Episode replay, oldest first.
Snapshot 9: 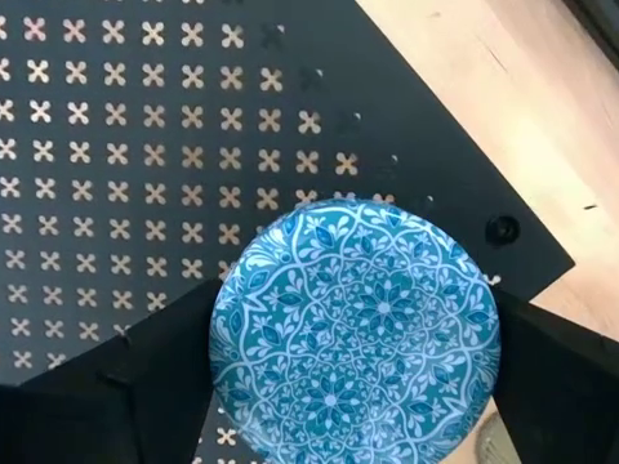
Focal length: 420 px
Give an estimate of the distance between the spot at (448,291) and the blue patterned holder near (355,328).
2.0cm
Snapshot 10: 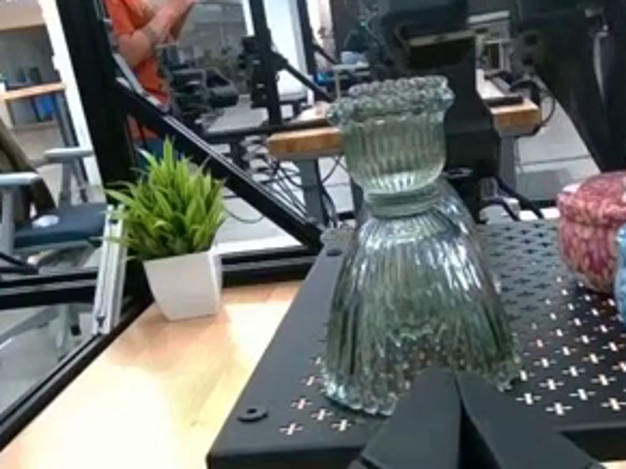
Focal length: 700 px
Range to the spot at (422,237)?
20.9cm
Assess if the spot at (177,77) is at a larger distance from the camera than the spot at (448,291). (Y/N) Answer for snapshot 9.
Y
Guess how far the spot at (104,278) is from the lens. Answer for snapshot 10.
70.4cm
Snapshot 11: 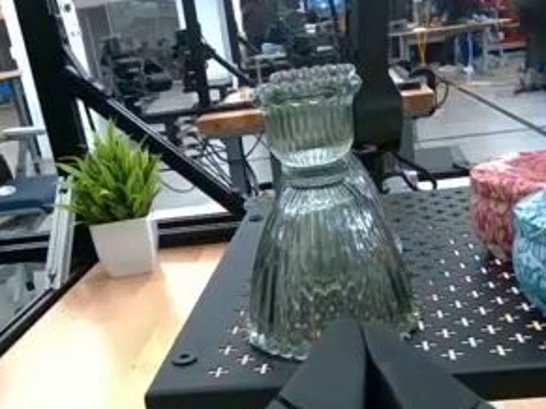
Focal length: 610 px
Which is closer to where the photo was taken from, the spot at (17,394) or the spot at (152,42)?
the spot at (17,394)
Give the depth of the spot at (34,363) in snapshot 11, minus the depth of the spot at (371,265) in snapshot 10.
30.7cm
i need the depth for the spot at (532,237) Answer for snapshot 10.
33.7cm
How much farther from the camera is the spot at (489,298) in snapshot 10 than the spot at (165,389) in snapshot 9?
14.2cm
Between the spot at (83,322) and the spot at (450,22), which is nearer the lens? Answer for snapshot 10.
the spot at (450,22)
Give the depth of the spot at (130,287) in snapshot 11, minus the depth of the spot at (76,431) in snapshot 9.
61.6cm
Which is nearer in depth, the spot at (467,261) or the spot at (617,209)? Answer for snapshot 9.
the spot at (467,261)
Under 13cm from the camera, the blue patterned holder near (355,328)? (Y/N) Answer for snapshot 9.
Y
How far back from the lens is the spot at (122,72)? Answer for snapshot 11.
357.3cm
